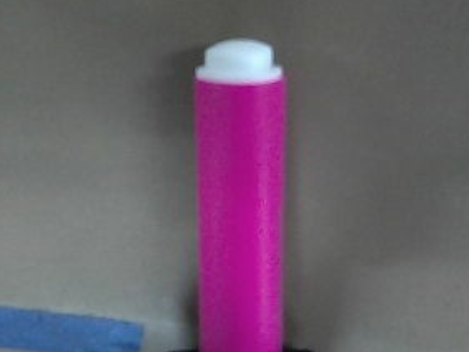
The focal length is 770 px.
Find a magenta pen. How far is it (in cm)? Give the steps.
Pixel: (238, 88)
Edges: (200, 278), (281, 278)
Apparent span = 281 - 200 = 81 px
True span ≈ 1.5 cm
Distance = focal length * true span / apparent span = 770 * 1.5 / 81 = 14.3 cm
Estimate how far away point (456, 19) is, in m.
0.136
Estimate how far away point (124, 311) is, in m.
0.160
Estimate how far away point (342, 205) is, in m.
0.148
